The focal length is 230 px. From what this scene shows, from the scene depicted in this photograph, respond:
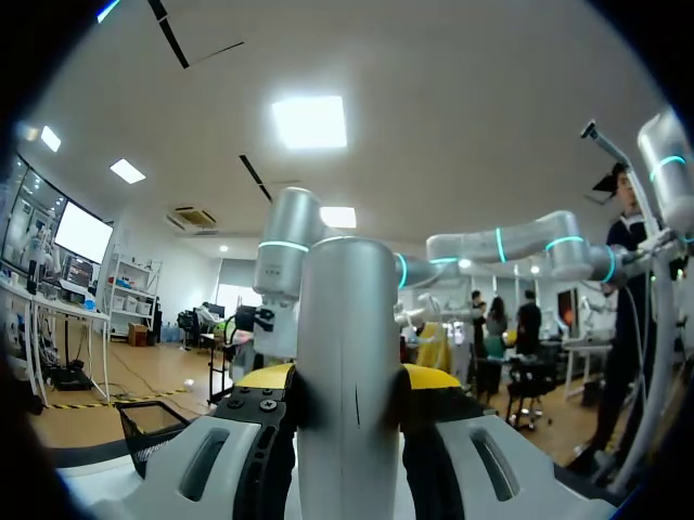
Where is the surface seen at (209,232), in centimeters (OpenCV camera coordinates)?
(-299.9, -76.0, 412.0)

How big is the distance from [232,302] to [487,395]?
5.63 m

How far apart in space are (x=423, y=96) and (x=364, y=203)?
70.32 inches

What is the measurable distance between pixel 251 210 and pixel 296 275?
347.8 cm

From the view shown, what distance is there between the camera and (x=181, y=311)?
13.823 ft

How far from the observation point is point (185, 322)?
3854 millimetres

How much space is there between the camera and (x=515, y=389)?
1541 millimetres

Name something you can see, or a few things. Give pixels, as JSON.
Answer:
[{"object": "probe", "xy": [349, 379]}]

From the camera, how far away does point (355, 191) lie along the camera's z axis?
279.3 cm

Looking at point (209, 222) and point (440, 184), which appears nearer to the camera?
point (440, 184)

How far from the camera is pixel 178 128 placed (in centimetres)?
151.7

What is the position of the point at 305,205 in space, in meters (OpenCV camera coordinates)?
(-0.081, -0.108, 0.377)

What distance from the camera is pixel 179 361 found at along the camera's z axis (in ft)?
9.03

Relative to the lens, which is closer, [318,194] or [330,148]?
[330,148]

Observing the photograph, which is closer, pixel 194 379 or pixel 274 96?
pixel 274 96

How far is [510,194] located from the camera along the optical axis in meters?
2.36

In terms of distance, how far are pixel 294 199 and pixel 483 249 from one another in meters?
0.54

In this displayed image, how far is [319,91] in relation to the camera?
140.7cm
